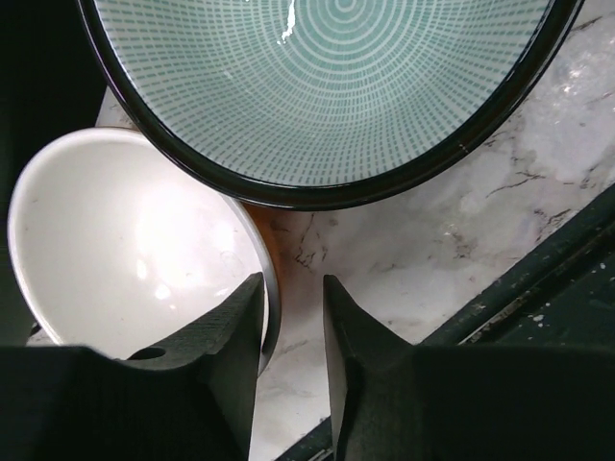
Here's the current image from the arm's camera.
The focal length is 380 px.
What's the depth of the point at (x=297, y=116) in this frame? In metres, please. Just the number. 0.115
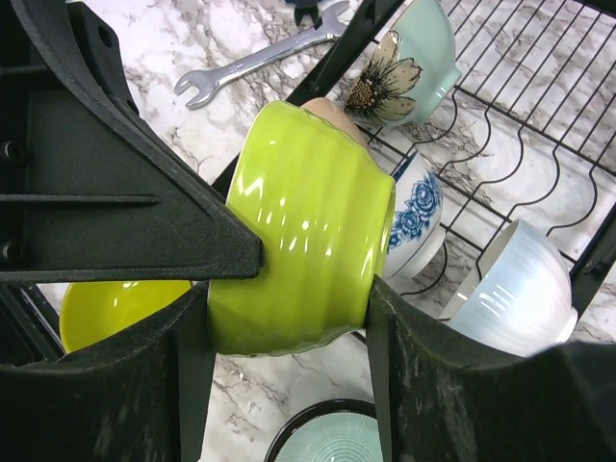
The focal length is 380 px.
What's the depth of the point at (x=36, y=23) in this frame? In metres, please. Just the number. 0.105
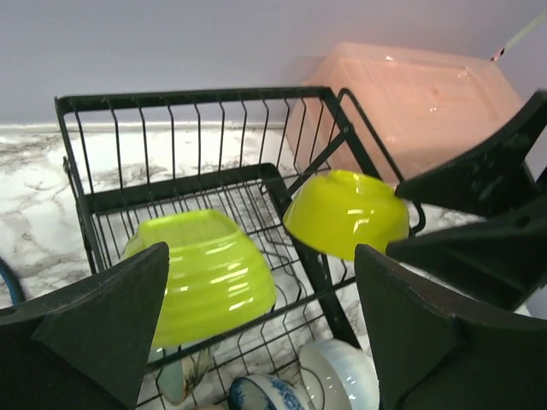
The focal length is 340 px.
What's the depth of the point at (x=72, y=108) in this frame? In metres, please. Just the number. 0.250
